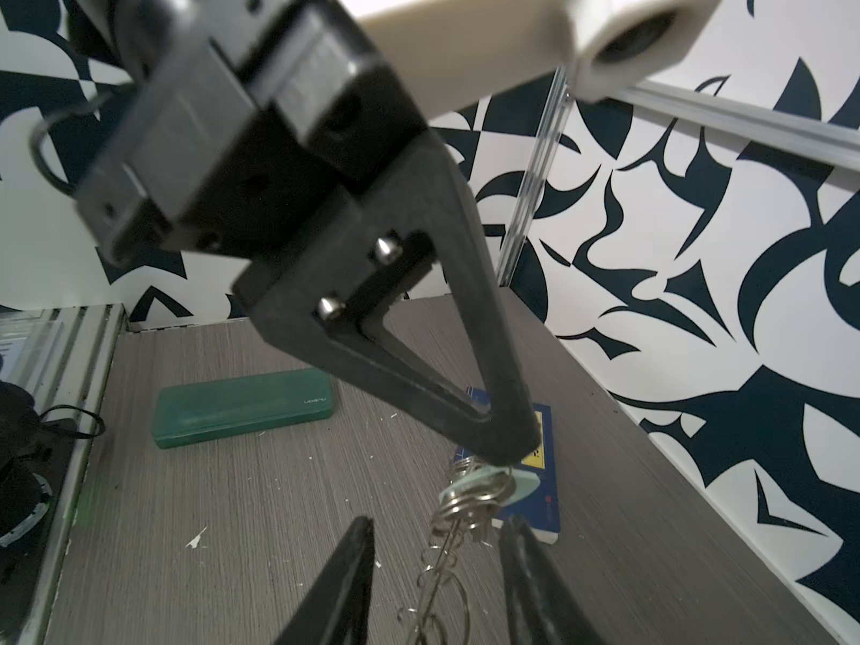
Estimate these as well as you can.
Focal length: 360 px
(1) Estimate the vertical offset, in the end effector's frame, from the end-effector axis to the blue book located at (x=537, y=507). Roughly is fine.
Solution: 28 cm down
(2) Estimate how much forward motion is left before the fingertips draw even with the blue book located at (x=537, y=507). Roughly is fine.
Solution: 23 cm
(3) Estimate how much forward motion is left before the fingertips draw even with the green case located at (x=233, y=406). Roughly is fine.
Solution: 30 cm
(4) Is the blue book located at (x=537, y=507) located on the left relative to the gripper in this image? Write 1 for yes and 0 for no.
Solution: 0
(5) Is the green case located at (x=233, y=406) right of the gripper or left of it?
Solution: left
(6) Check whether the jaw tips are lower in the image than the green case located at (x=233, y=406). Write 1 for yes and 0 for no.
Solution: 1
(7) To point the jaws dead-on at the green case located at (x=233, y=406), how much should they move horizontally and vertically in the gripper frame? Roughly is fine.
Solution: 25 cm to the left, 19 cm down
